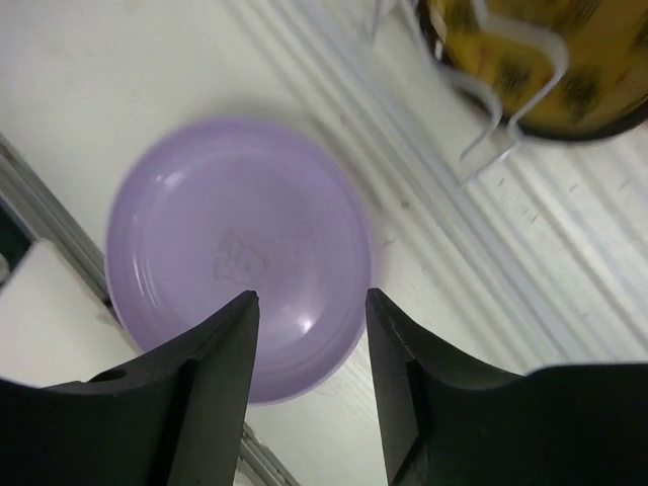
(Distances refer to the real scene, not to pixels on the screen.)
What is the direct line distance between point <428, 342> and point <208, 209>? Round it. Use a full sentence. Point <428, 342> and point <208, 209> are 0.23 m apart.
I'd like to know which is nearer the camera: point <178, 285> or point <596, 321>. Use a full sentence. Between point <178, 285> and point <596, 321>, the one that comes first in depth is point <596, 321>.
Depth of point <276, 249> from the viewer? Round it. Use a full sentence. The distance from the camera to point <276, 249> is 0.28 m.
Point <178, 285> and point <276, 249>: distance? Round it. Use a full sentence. Measured point to point, point <178, 285> and point <276, 249> are 0.08 m apart.
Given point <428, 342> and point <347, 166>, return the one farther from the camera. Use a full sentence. Given point <428, 342> and point <347, 166>, the farther one from the lens is point <347, 166>.
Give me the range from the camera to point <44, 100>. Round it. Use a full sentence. Point <44, 100> is at a depth of 0.32 m.
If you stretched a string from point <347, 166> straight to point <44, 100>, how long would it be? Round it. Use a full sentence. The vector from point <347, 166> to point <44, 100> has a length of 0.26 m.
